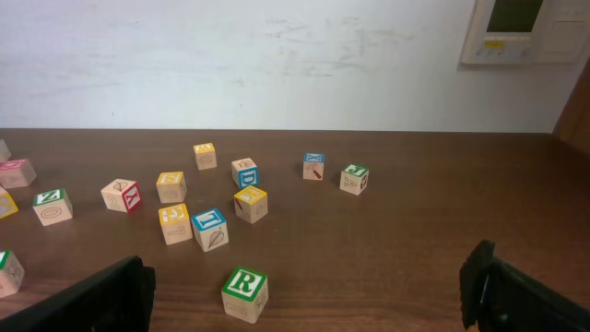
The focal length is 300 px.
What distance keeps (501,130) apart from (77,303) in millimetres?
761

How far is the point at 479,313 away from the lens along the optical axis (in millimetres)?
84

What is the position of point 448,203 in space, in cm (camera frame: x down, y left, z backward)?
(5.3, -21.7, -41.3)

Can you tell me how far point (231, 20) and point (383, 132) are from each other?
0.363 m

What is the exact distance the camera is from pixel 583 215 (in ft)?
1.289

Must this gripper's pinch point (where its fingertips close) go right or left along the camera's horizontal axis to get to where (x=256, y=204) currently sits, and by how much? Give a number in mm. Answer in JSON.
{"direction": "left", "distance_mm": 43}

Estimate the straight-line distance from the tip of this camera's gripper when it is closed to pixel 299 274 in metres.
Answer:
0.222

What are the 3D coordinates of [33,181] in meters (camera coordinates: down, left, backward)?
(0.024, 0.390, -0.446)

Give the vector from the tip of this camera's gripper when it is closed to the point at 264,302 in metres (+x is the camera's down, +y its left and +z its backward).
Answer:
(0.087, 0.025, -0.171)

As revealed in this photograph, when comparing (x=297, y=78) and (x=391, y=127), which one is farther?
(x=391, y=127)

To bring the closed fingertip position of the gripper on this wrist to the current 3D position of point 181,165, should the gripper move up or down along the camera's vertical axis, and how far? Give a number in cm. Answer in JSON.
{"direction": "up", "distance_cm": 3.4}

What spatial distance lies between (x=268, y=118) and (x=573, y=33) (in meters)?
0.577

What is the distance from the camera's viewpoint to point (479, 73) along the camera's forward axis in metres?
0.572

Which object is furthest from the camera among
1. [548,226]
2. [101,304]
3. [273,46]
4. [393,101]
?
[393,101]

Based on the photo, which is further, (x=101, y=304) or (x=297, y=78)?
(x=297, y=78)

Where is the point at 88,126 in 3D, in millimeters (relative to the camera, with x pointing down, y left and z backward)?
(-80, 427, -619)

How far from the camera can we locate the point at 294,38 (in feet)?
1.767

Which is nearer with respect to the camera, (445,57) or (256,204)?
(256,204)

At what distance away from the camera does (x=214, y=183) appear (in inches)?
17.70

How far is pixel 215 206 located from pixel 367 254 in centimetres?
20.3

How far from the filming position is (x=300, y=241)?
0.344 m

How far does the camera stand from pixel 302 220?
0.375 m

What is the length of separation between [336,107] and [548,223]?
14.97 inches

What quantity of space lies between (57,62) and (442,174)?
0.714 metres

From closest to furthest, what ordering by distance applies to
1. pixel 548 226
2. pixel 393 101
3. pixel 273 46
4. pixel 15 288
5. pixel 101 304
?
1. pixel 101 304
2. pixel 15 288
3. pixel 548 226
4. pixel 273 46
5. pixel 393 101

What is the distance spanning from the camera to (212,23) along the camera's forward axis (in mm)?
525

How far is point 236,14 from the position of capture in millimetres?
518
